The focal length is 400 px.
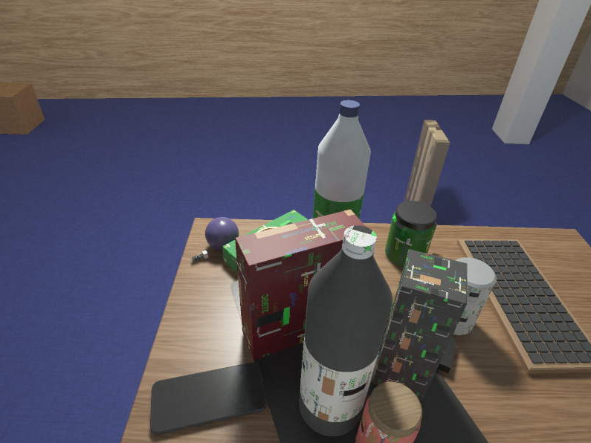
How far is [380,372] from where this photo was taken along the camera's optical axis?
1.839ft

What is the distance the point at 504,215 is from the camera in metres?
2.402

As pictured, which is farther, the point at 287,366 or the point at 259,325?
the point at 287,366

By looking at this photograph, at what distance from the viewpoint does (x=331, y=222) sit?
21.80 inches

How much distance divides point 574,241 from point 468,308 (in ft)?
1.417

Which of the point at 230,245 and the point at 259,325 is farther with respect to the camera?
the point at 230,245

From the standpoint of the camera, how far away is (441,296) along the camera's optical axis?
1.453 feet

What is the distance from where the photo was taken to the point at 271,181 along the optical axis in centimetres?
260.4

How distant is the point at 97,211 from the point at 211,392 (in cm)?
203.8

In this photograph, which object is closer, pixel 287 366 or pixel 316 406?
pixel 316 406

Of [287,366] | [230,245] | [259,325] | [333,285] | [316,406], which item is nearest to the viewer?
[333,285]

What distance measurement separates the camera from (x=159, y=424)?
52.0cm

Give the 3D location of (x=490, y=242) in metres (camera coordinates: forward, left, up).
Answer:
(0.824, -0.404, -0.044)

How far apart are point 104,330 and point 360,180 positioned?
145.0cm

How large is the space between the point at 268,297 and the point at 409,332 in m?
0.185

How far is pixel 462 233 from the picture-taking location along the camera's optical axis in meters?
0.870

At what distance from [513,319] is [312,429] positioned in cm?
38.7

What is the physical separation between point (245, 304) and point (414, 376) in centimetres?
25.1

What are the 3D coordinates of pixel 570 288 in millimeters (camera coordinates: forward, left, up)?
(753, -522, -126)

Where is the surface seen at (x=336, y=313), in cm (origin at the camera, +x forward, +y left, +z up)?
(38.1, -3.9, -8.8)

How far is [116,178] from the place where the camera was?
2574 millimetres

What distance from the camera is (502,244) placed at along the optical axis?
824 mm

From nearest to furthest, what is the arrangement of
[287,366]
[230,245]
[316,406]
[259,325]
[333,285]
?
1. [333,285]
2. [316,406]
3. [259,325]
4. [287,366]
5. [230,245]
